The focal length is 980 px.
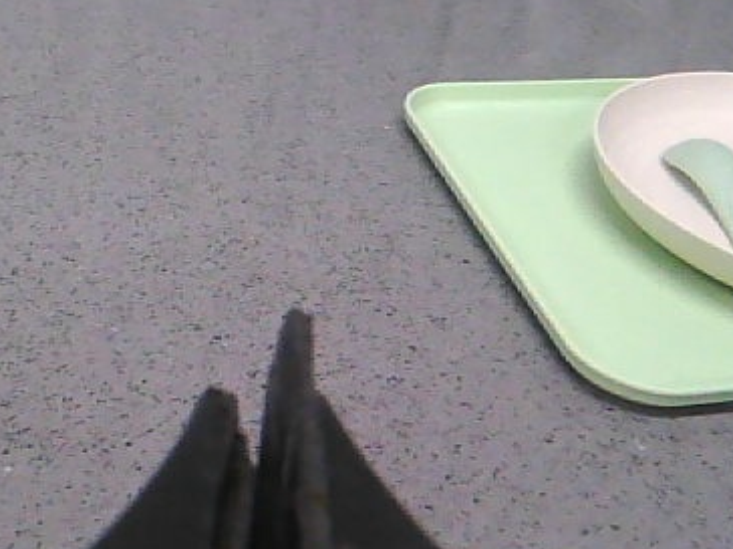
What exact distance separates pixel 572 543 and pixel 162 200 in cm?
24.7

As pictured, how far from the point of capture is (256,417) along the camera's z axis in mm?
356

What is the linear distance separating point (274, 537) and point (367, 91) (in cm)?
51.2

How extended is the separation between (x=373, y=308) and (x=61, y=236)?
144mm

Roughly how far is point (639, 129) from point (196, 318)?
283 mm

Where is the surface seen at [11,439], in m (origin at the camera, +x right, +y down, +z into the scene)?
(-0.122, 0.057, 0.332)

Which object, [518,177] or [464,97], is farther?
[464,97]

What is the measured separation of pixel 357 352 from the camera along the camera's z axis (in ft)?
1.285

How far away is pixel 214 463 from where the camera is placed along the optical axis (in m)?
0.100

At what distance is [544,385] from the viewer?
39.2cm

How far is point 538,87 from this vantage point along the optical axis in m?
0.597

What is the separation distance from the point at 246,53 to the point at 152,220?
0.685 feet

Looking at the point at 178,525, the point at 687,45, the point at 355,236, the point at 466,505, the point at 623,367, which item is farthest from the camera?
the point at 687,45

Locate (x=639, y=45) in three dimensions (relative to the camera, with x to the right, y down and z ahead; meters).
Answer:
(0.189, -0.161, 0.709)

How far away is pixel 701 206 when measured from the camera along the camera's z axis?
50.7cm

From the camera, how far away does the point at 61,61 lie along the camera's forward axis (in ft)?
1.907

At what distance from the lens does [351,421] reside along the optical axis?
0.361m

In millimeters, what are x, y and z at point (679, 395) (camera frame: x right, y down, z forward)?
(115, 44, 382)

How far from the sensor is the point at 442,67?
25.19 inches

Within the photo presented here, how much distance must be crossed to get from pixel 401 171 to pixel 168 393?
206mm

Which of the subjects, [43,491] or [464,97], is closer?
[43,491]

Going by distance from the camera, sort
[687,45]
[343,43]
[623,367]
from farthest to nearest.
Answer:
[687,45]
[343,43]
[623,367]

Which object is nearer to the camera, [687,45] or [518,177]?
[518,177]
